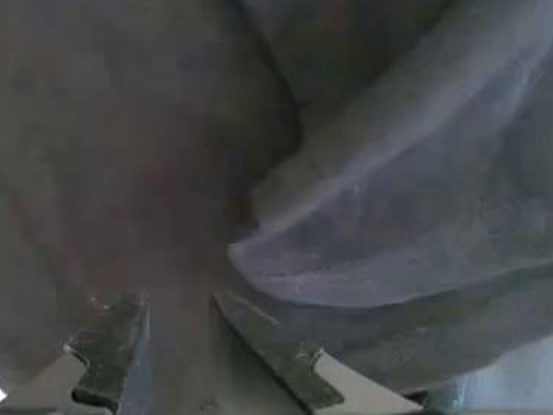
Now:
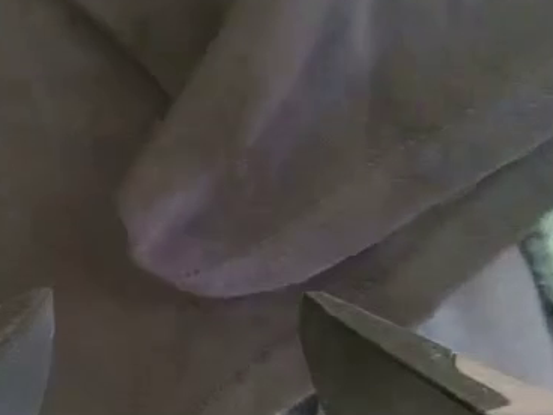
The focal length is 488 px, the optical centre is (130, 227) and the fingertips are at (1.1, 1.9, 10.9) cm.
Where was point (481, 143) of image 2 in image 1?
out of view
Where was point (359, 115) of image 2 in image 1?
[481, 167]
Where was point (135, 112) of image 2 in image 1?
[253, 105]
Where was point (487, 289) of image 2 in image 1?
[536, 356]
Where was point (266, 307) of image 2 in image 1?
[326, 320]
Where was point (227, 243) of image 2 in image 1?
[319, 256]
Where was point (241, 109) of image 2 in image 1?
[381, 139]
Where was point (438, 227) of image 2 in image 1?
[515, 287]
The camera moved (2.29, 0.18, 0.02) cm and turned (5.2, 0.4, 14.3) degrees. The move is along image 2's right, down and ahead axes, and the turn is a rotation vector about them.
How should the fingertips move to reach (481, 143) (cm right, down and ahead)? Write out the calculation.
Match in image 1: out of view, so can't triangulate
Depth by eye ~ 12.2 cm
Right of the camera = (x - centre x) * depth / focal length = (481 - 130) * 12.2 / 488 = 8.8 cm
Down from the camera = (y - centre y) * depth / focal length = (143 - 227) * 12.2 / 488 = -2.1 cm
From the fingertips = (right, down, depth) - fingertips = (8.8, -2.1, 12.2) - (1.1, 1.9, 10.9) = (7.7, -4.0, 1.3) cm
Between the fingers? no
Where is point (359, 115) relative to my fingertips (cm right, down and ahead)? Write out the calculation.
Match in image 1: (481, 167)
Lens distortion: small
Without the rotation = (481, 167) rotated by (-5.2, -0.4, -14.3) degrees = (451, 129)
Shift in x = 451 - 359 = 92 px
Pixels from centre = 451 - 130 = 321 px
Depth = (focal length * move right - pixels from centre * move ahead) / shift = (488 * 2.29 - 321 * 0.02) / 92 = (1117.52 - 6.42) / 92 = 1111.1 / 92 = 12.1 cm
Right of the camera = (x - centre x) * depth / focal length = (359 - 130) * 12.1 / 488 = 5.7 cm
Down from the camera = (y - centre y) * depth / focal length = (115 - 227) * 12.1 / 488 = -2.8 cm
From the fingertips = (right, down, depth) - fingertips = (5.7, -2.8, 12.1) - (1.1, 1.9, 10.9) = (4.6, -4.7, 1.2) cm
Between the fingers? no
